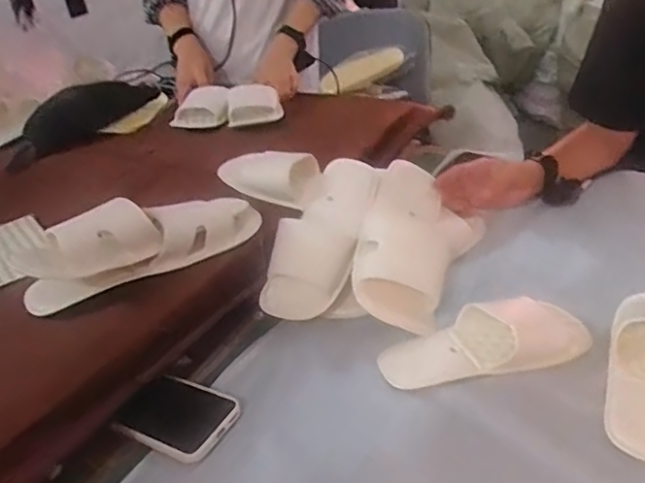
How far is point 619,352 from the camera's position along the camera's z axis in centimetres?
60.7

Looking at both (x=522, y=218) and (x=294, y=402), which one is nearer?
(x=294, y=402)

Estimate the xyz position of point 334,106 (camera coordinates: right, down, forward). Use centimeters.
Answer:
(2.3, -26.2, 112.3)

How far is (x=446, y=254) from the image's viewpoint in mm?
764

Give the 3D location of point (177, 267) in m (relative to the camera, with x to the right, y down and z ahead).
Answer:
(-0.168, 0.030, 0.674)

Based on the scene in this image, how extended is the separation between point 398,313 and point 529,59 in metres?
2.23

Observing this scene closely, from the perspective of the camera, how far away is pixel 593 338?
0.65m

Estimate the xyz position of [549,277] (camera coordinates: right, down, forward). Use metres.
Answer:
(0.296, 0.048, 0.758)

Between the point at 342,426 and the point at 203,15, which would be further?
the point at 203,15

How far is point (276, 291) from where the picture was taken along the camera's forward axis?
706 millimetres

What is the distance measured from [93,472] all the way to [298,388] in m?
0.22

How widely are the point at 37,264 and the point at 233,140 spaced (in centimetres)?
46.8

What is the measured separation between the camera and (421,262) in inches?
28.54

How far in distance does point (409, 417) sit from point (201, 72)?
2.580 ft

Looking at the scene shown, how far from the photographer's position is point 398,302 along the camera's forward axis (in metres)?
0.68

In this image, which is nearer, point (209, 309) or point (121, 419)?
point (121, 419)

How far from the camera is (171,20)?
116.0cm

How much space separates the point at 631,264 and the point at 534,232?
0.432ft

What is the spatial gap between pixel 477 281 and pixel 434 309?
0.264ft

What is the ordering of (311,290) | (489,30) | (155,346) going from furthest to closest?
(489,30), (311,290), (155,346)

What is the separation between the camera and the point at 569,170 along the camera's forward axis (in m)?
1.00

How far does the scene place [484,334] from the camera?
65.5cm

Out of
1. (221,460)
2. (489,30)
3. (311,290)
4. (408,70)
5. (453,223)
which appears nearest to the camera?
(221,460)
